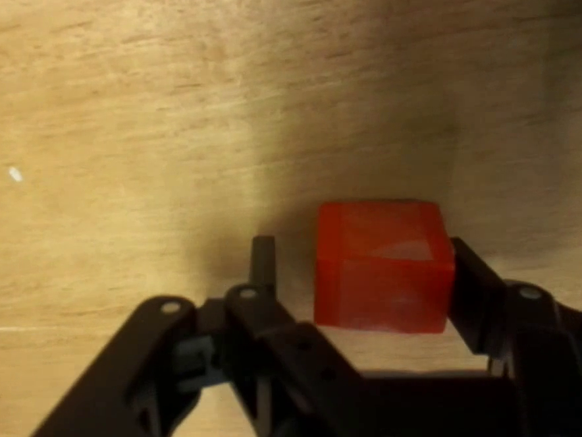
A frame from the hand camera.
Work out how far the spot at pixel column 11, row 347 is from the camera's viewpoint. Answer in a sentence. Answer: The spot at pixel column 11, row 347 appears at a camera distance of 7.8 inches.
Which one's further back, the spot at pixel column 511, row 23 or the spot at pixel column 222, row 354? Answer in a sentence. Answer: Looking at the spot at pixel column 511, row 23 and the spot at pixel column 222, row 354, the one further back is the spot at pixel column 511, row 23.
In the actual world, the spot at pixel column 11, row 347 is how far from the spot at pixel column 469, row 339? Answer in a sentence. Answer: Taking depth into account, the spot at pixel column 11, row 347 and the spot at pixel column 469, row 339 are 7.0 inches apart.
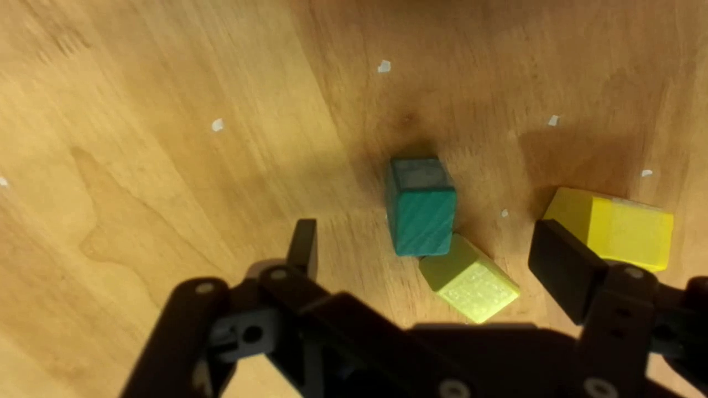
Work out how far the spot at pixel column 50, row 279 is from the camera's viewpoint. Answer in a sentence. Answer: The spot at pixel column 50, row 279 appears at a camera distance of 8.7 inches.
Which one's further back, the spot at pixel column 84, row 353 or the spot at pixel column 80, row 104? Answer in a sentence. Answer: Looking at the spot at pixel column 84, row 353 and the spot at pixel column 80, row 104, the one further back is the spot at pixel column 84, row 353.
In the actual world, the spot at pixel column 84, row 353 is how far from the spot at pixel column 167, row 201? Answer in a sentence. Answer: Taking depth into account, the spot at pixel column 84, row 353 and the spot at pixel column 167, row 201 are 5.2 inches apart.
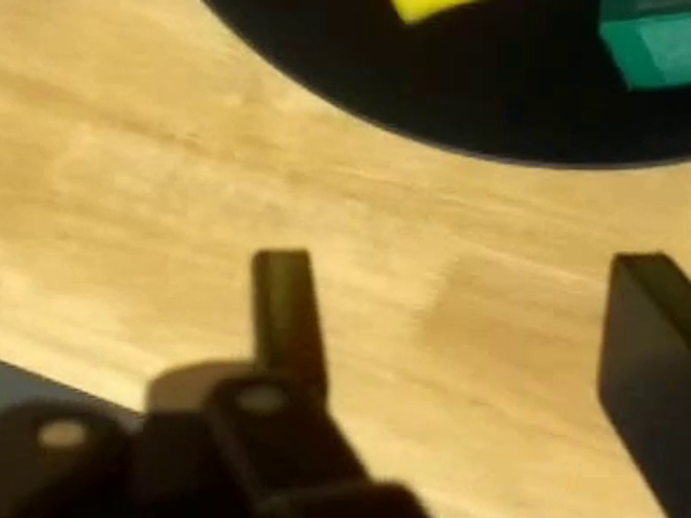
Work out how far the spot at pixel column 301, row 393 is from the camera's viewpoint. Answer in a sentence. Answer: The spot at pixel column 301, row 393 appears at a camera distance of 5.0 inches.
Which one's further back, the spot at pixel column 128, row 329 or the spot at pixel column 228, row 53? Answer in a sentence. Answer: Looking at the spot at pixel column 128, row 329 and the spot at pixel column 228, row 53, the one further back is the spot at pixel column 128, row 329.
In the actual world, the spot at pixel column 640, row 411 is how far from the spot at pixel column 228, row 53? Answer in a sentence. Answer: Taking depth into account, the spot at pixel column 640, row 411 and the spot at pixel column 228, row 53 are 8.8 inches apart.
